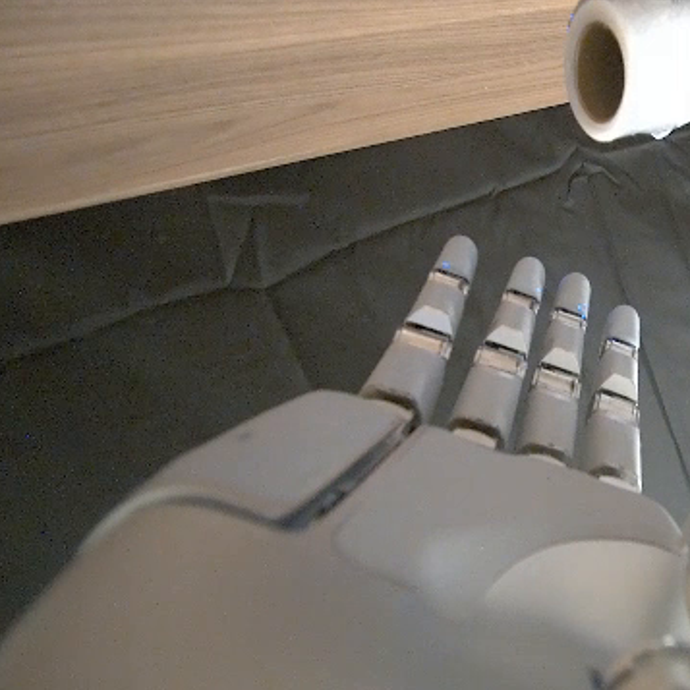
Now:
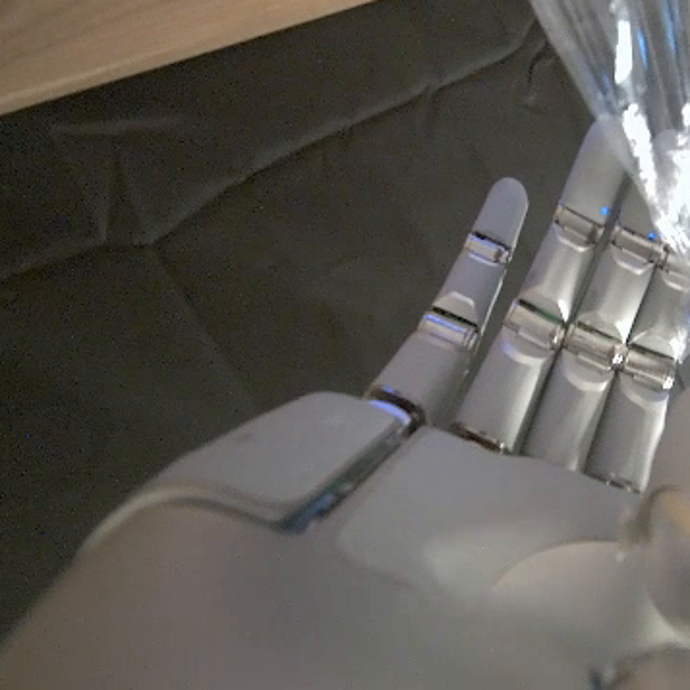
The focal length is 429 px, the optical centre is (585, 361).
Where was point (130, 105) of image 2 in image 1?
[270, 185]
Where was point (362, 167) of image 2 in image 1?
[437, 243]
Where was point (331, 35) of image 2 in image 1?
[425, 147]
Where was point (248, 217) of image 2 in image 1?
[345, 274]
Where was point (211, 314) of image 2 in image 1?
[305, 347]
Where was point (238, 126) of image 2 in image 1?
[348, 206]
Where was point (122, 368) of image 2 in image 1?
[227, 385]
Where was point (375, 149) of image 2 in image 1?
[449, 231]
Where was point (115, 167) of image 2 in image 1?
[250, 229]
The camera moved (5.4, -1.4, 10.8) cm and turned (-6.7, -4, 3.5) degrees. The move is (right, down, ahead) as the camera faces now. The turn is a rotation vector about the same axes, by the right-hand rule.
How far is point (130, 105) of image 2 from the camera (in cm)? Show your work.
Same point in image 1: (270, 185)
Lens distortion: small, but non-square pixels can throw off triangulation
Depth by eye ≈ 34.7 cm
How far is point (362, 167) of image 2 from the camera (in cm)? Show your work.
Same point in image 1: (437, 243)
Lens distortion: small, but non-square pixels can throw off triangulation
Depth by eye ≈ 38.7 cm
